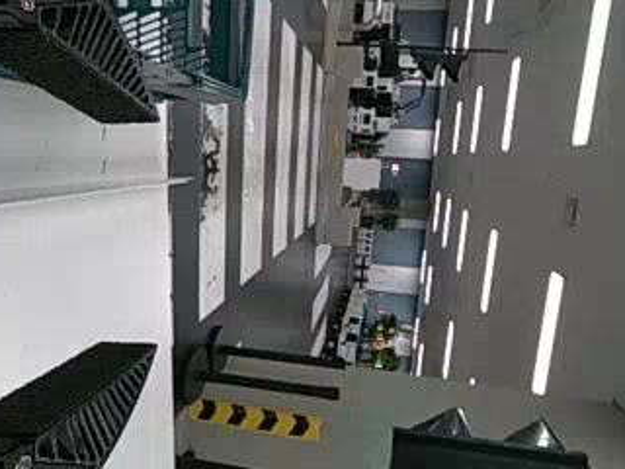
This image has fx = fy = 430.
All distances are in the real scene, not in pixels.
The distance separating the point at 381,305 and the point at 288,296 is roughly 8.76 m.
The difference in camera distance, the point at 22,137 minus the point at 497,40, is -6.50 m.
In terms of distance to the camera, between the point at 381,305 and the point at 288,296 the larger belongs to the point at 381,305.
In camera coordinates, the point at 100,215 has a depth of 0.47 m.
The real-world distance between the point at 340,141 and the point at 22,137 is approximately 7.37 m.
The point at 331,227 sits 6.81 m from the camera.
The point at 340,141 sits 7.52 m from the camera.
